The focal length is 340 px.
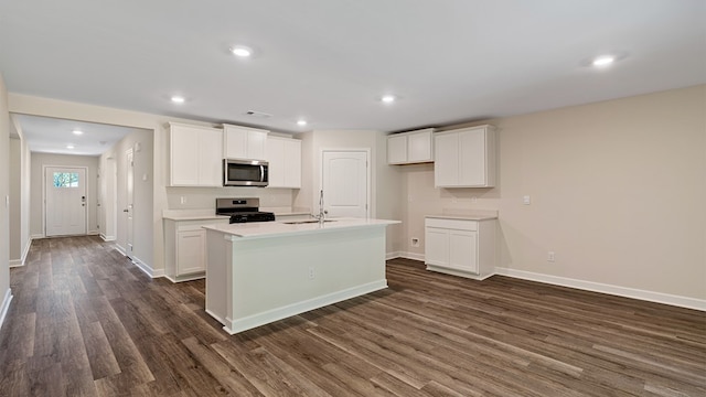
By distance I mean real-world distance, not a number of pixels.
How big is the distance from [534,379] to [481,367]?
0.33 metres

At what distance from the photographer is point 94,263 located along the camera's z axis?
6012mm

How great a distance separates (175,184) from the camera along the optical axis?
4.86 metres

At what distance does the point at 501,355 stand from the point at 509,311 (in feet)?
3.55

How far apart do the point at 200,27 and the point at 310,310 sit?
2708 millimetres

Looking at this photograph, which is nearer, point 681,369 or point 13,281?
point 681,369

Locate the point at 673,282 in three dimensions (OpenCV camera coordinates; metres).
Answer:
(3.53, 0.93, 3.79)

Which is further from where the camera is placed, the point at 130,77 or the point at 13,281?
the point at 13,281

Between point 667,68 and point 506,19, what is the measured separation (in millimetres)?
2048

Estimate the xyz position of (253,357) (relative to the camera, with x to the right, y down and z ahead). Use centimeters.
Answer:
(-75, 119, 257)

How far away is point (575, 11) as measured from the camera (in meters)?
2.16

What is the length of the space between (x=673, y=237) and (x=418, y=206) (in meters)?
3.44

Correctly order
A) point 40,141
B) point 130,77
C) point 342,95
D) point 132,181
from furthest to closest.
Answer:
point 40,141, point 132,181, point 342,95, point 130,77

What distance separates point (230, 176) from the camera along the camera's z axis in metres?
5.30

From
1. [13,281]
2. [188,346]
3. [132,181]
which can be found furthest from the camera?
[132,181]

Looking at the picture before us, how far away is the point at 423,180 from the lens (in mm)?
6246

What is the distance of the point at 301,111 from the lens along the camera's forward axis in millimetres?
4773

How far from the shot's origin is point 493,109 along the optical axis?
462 centimetres

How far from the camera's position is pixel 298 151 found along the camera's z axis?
6.25 metres

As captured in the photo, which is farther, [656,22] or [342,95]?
[342,95]

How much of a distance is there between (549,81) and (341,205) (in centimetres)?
371

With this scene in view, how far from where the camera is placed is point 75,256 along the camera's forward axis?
662cm

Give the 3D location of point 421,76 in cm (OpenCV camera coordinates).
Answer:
(67, -118, 334)
